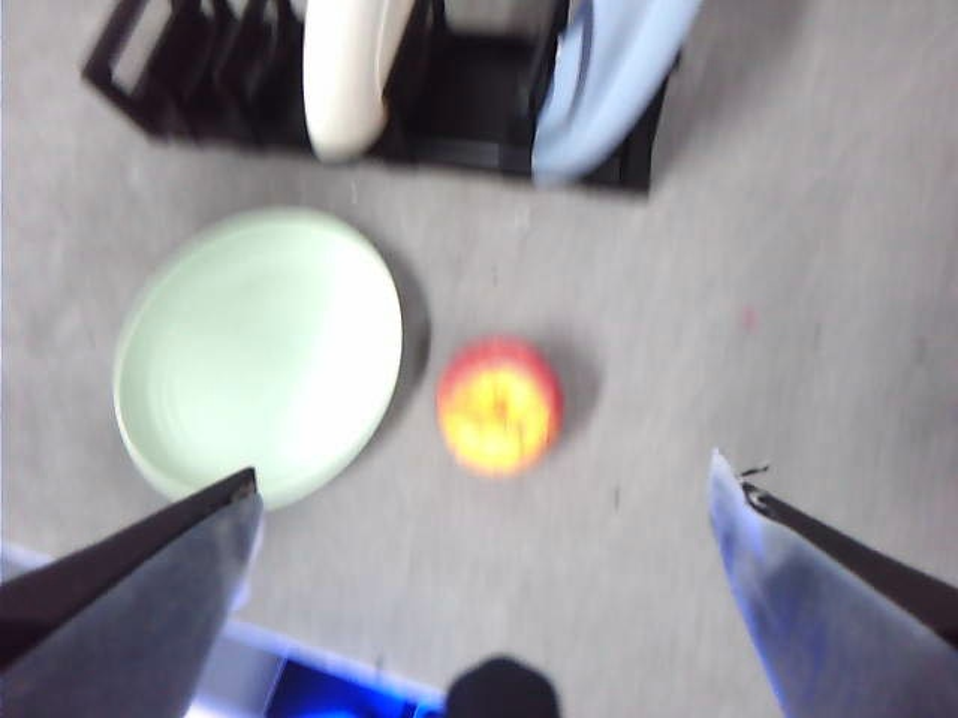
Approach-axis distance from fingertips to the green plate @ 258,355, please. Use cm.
31.5 cm.
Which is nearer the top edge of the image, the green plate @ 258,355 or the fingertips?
The green plate @ 258,355.
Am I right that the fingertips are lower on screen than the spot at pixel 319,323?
Yes.
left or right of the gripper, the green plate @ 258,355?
Left.
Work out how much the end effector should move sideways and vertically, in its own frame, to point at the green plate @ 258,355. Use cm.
15.8 cm left and 9.3 cm down.
